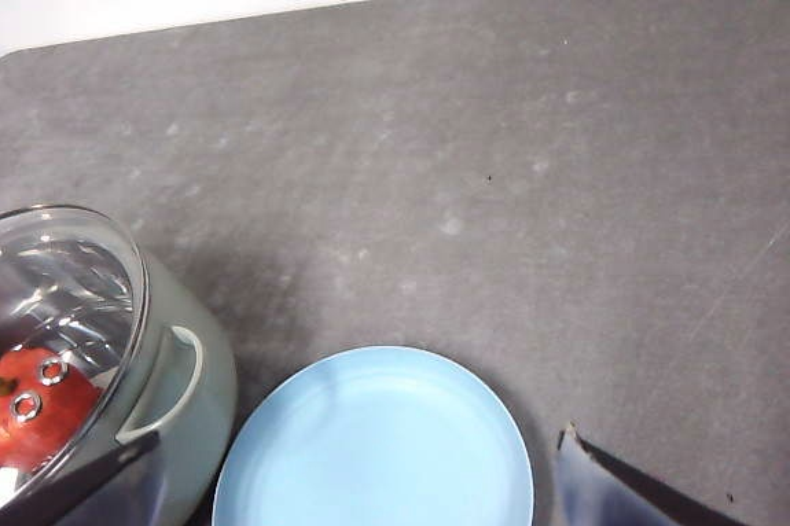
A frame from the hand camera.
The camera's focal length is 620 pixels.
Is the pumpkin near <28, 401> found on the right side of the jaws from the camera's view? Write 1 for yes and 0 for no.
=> 0
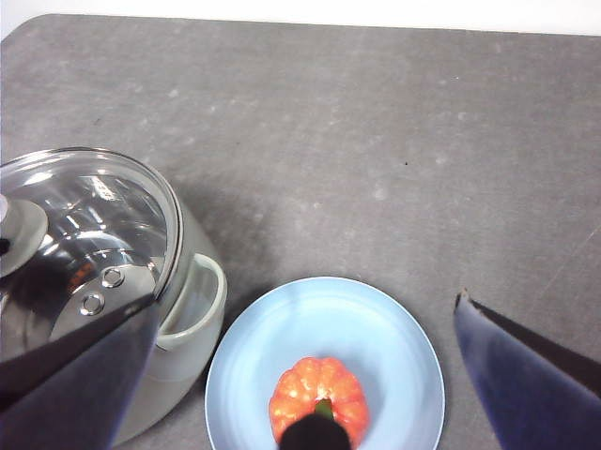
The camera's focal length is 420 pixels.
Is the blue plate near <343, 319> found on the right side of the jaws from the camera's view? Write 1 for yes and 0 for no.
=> 1
